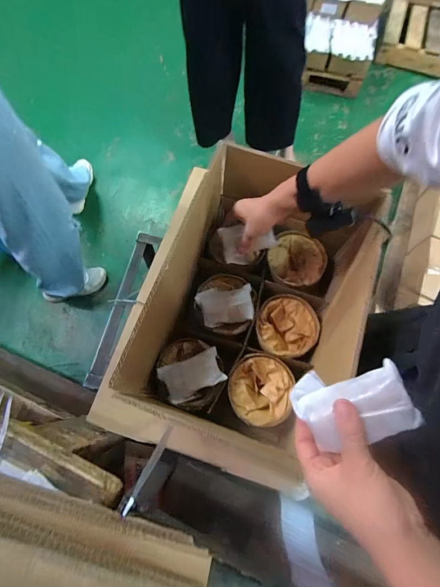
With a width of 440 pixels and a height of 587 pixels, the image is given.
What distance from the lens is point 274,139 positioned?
1329mm

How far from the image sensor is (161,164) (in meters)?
1.530

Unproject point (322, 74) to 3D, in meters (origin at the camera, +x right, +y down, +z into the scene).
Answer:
(0.496, -1.060, 1.517)

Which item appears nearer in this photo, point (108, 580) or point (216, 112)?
point (108, 580)

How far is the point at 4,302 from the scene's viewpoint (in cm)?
135.1

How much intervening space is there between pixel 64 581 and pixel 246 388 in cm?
37.5

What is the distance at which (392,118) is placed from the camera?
0.315 m

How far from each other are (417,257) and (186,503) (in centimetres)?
109.5

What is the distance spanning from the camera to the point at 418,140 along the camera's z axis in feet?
0.950

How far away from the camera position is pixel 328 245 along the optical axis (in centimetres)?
66.6

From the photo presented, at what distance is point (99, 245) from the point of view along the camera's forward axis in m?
1.325

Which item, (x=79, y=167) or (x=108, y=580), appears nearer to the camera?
(x=108, y=580)

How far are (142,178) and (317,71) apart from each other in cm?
98.3

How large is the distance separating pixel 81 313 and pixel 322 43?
169.3 cm

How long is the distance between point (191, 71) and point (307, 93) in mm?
708

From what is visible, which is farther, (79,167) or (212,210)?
(79,167)

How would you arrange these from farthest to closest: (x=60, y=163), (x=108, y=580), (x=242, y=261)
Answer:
(x=60, y=163) → (x=242, y=261) → (x=108, y=580)

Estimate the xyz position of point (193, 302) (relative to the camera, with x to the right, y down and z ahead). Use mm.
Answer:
(-49, 16, 588)

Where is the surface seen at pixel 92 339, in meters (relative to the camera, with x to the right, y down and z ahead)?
(-0.520, 0.187, 1.278)

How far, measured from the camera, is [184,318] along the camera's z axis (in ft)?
1.897

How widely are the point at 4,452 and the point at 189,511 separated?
46.5cm

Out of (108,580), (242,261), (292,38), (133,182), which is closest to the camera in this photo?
(108,580)

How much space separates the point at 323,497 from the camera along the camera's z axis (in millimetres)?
285
